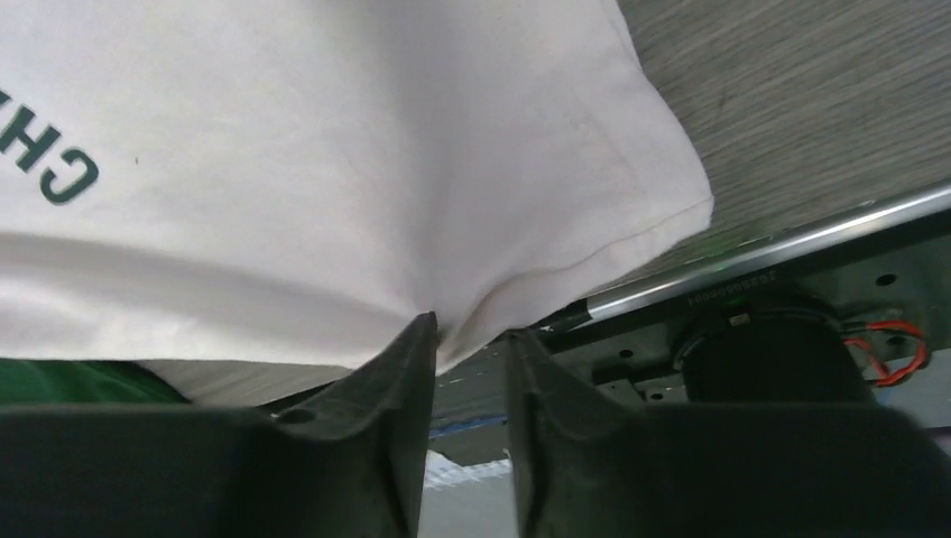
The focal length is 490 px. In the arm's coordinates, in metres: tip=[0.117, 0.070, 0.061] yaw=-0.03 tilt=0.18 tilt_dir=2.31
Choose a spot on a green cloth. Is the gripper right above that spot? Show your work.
Green cloth: at (37, 381)
Where the gripper would land: (488, 218)
Offset right in the image ≈ -0.274 m
Offset up in the image ≈ -0.136 m
Image right, in the arm's axes = (cos(yaw), sin(yaw)) = (cos(-0.03), sin(-0.03)) = (1.000, -0.030)
Image up, in the arm's axes = (-sin(yaw), cos(yaw)) = (0.030, 1.000)
Move = offset right · image right + offset up · image up = -0.274 · (1.000, -0.030) + (-0.136) · (0.030, 1.000) = (-0.278, -0.128) m
New position = tip + move = (0.117, 0.070) + (-0.278, -0.128) = (-0.161, -0.058) m
Length of the move = √((-0.278)² + (-0.128)²) = 0.306 m
Lined up (within 0.02 m)? 0.306 ≥ 0.02, so no
